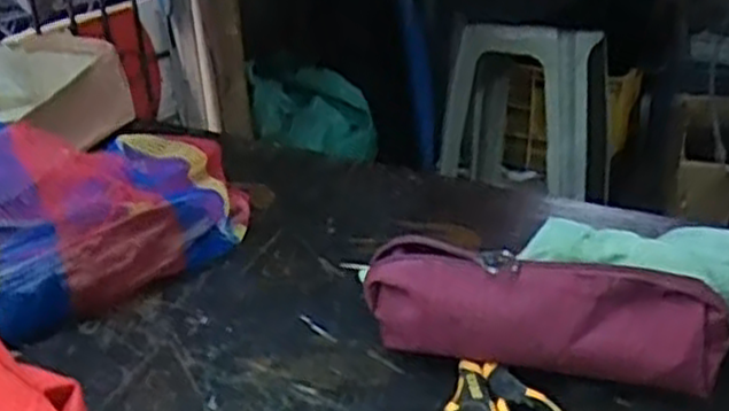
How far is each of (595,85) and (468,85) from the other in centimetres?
29.2

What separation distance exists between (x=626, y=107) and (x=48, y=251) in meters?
1.69

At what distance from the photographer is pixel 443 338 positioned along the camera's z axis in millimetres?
576

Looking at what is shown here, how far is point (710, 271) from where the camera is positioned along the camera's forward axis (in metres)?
0.58

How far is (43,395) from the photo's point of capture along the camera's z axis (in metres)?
0.46

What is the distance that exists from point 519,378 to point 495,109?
1.70 metres

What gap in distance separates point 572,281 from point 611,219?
0.637 feet

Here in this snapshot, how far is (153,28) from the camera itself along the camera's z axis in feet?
7.92

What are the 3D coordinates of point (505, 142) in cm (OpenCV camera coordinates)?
(36.8, -16.3, 232.9)

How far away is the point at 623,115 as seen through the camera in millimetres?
2105

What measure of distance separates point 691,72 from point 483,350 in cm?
187.9

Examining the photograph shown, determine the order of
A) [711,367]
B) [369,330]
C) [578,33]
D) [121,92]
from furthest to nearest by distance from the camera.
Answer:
[578,33] > [121,92] > [369,330] > [711,367]

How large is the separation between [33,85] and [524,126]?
153.2 centimetres

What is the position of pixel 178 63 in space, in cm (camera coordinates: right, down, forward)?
(-52.1, -39.7, 247.0)

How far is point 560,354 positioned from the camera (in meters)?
0.55

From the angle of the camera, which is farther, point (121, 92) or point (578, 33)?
point (578, 33)

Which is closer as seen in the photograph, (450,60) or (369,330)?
(369,330)

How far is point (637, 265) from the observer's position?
56.1 centimetres

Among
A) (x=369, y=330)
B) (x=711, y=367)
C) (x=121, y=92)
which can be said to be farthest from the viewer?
(x=121, y=92)

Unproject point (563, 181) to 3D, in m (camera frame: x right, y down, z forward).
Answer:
(0.478, -0.057, 2.160)

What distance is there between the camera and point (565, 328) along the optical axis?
1.824ft

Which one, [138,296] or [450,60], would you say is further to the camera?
[450,60]

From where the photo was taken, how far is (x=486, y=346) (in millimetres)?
565
